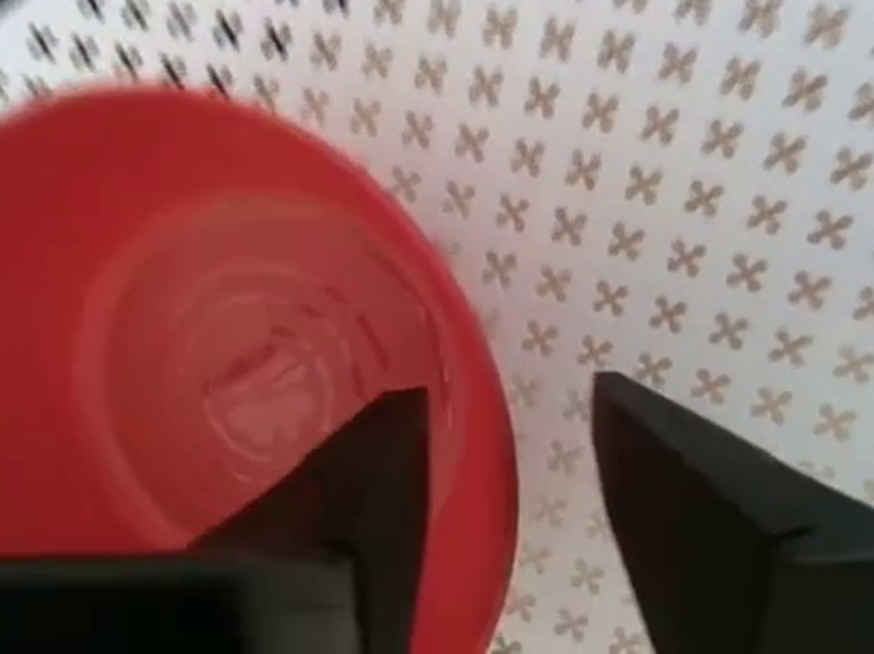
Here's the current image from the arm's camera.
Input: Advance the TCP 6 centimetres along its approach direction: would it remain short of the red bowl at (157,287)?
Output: nope
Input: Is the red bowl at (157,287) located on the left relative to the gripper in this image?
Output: yep
